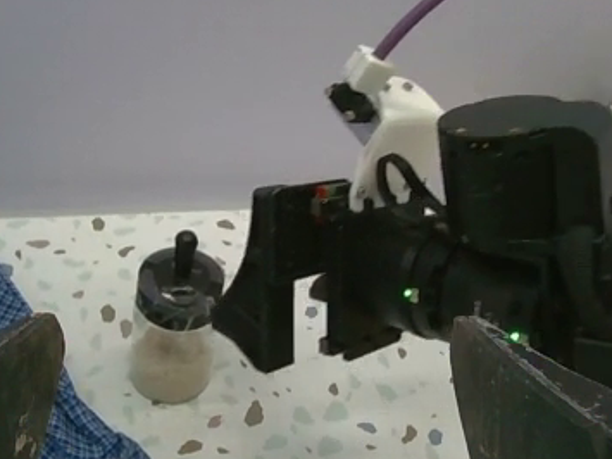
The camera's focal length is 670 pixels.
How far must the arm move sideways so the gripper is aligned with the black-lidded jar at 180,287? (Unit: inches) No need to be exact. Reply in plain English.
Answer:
With respect to the gripper tips, the lateral displacement of the black-lidded jar at 180,287 is 3 inches to the left.
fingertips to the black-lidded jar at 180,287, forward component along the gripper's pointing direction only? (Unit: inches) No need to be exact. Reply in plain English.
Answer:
Counting only the direction the gripper points, the black-lidded jar at 180,287 is ahead of the jaw tips by 8 inches.
